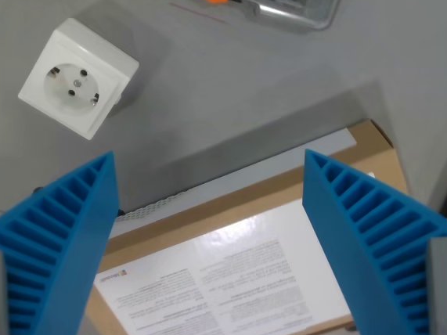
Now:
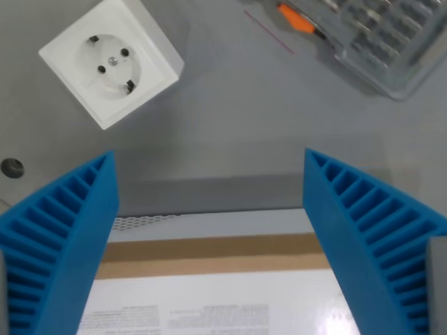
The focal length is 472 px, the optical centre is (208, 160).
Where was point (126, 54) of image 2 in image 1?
[85, 73]
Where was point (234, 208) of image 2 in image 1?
[230, 169]
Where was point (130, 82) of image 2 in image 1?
[96, 95]
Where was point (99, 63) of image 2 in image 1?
[68, 89]
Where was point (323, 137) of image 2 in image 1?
[280, 83]
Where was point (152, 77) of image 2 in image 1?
[107, 85]
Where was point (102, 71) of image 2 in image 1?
[73, 94]
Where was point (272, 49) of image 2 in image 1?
[206, 25]
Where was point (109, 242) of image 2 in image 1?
[133, 229]
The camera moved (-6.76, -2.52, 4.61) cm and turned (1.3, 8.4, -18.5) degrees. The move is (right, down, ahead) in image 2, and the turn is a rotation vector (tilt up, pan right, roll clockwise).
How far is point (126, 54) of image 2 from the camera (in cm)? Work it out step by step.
Match in image 1: (85, 73)
Lens distortion: small
Corrected for the turn = (85, 73) rotated by (-1.3, -8.4, 18.5) degrees = (44, 33)
Shift in x = 44 − 126 = -82 px
Pixels from centre = 44 − 208 = -164 px
Depth = (focal length × move right − pixels from centre × move ahead) ÷ shift = (472 × (-6.76) − (-164) × 4.61) ÷ (-82) = (-3190.72 − (-756.04)) ÷ (-82) = -2434.68 ÷ (-82) = 29.7 cm
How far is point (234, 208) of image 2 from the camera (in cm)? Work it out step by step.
Match in image 1: (230, 169)
Lens distortion: small
Corrected for the turn = (230, 169) rotated by (-1.3, -8.4, 18.5) degrees = (156, 175)
Shift in x = 156 − 234 = -78 px
Pixels from centre = 156 − 208 = -52 px
Depth = (focal length × move right − pixels from centre × move ahead) ÷ shift = (472 × (-6.76) − (-52) × 4.61) ÷ (-78) = (-3190.72 − (-239.72)) ÷ (-78) = -2951 ÷ (-78) = 37.8 cm
